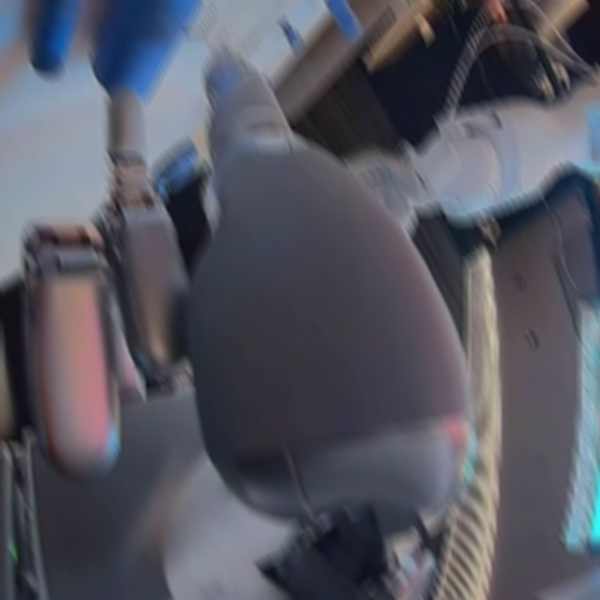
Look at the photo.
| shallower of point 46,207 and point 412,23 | point 46,207 |
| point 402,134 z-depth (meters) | 2.4 |
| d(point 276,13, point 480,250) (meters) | 3.4 |
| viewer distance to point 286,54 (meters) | 0.3 |
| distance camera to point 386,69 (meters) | 2.2 |
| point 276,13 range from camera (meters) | 0.2 |
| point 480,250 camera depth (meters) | 3.1 |
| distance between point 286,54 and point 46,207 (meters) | 0.3 |
